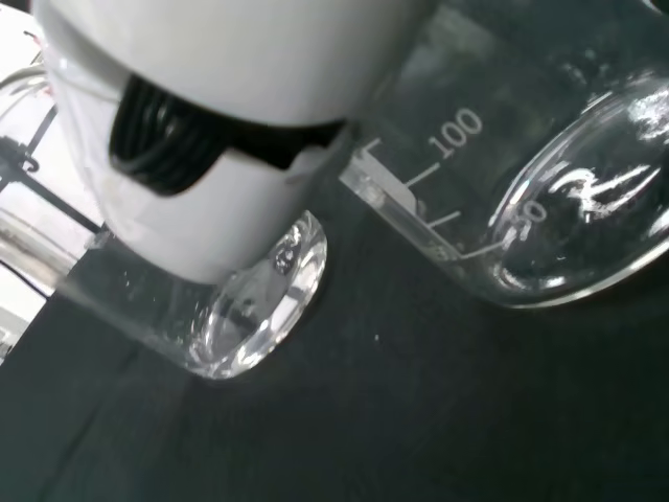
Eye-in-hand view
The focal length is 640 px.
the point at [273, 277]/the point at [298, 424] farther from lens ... point at [273, 277]
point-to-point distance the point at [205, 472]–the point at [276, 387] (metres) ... 0.030
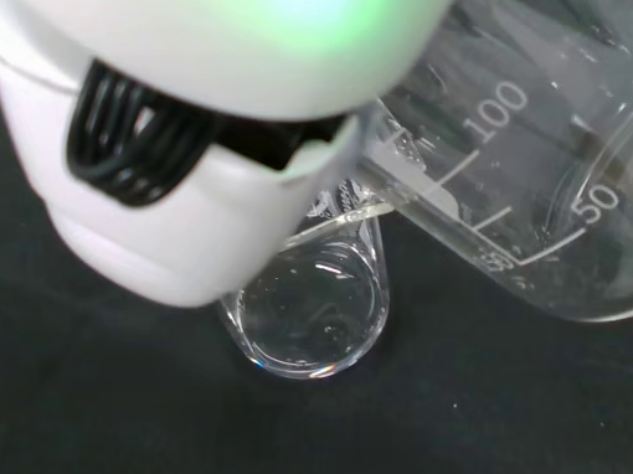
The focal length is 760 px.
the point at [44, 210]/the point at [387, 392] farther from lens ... point at [44, 210]
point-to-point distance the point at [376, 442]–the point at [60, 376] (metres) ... 0.126
